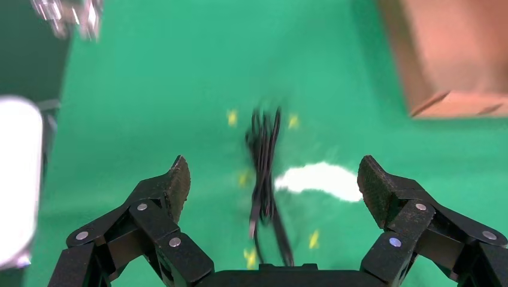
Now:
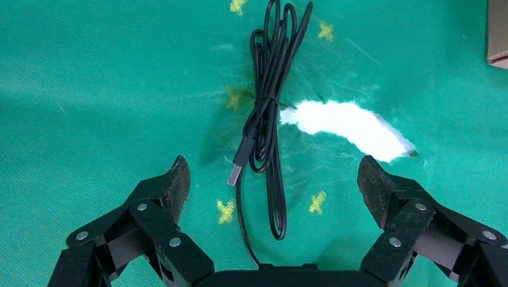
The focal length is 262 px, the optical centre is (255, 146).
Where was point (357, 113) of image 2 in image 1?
[327, 170]
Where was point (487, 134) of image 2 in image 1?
[427, 164]
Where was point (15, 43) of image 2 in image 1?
[104, 174]
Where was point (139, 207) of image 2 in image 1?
on the gripper
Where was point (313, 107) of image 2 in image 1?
[296, 173]
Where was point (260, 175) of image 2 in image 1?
[269, 228]
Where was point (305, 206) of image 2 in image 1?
[306, 245]
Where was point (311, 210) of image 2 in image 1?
[311, 246]
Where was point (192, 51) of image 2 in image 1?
[210, 155]
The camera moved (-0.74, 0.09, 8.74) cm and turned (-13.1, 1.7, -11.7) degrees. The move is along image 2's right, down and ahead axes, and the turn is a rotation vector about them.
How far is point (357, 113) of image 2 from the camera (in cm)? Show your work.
In image 1: (327, 170)
Lens distortion: small
Without the rotation = (327, 170) rotated by (13.1, -1.7, 11.7) degrees = (318, 124)
Parallax in x = 318 − 357 = -39 px
Pixels from centre = 318 − 255 = 63 px
Depth = (focal length × move right − pixels from centre × move ahead) / parallax = (262 × (-0.74) − 63 × 8.74) / (-39) = (-193.88 − 550.62) / (-39) = -744.5 / (-39) = 19.1 cm
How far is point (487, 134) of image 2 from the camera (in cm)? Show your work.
In image 1: (427, 164)
Lens distortion: small
Without the rotation = (427, 164) rotated by (13.1, -1.7, 11.7) degrees = (414, 138)
Parallax in x = 414 − 487 = -73 px
Pixels from centre = 414 − 255 = 159 px
Depth = (focal length × move right − pixels from centre × move ahead) / parallax = (262 × (-0.74) − 159 × 8.74) / (-73) = (-193.88 − 1389.66) / (-73) = -1583.54 / (-73) = 21.7 cm
